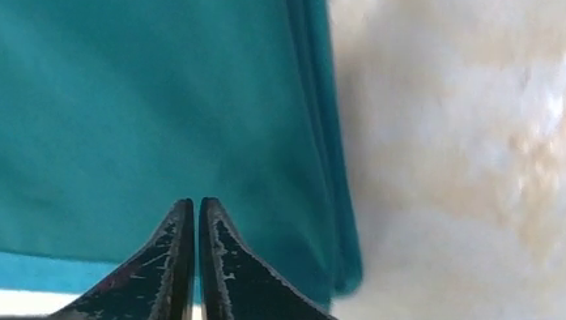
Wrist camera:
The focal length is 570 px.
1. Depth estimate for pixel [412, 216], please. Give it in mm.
Around 158mm
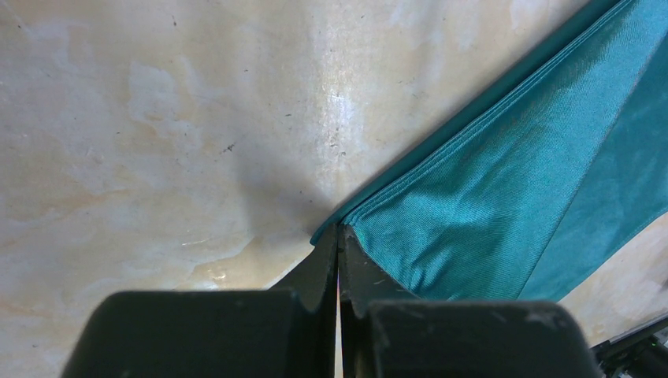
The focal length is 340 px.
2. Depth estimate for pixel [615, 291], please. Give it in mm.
Around 360mm
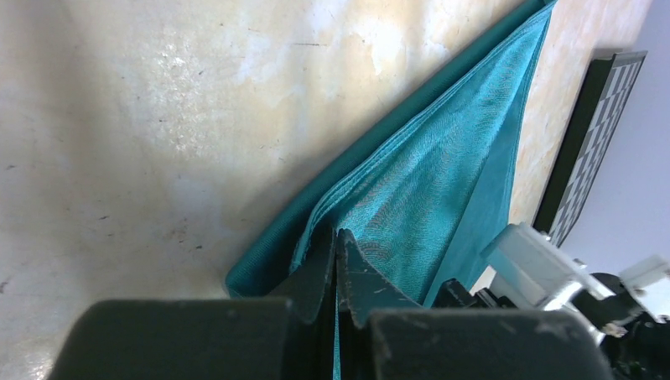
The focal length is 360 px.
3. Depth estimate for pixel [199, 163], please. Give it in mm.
Around 99mm
